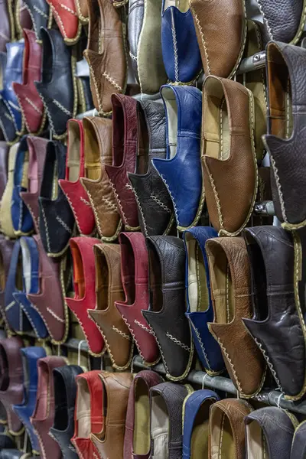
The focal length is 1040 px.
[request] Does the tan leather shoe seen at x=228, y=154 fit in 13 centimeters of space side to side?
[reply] Yes.
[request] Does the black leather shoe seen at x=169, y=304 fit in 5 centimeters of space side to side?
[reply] No.
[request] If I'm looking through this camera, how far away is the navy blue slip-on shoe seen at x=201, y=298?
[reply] 194 centimeters.
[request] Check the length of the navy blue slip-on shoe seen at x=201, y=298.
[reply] 27 centimeters.
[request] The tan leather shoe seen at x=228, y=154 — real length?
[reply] 27 centimeters.
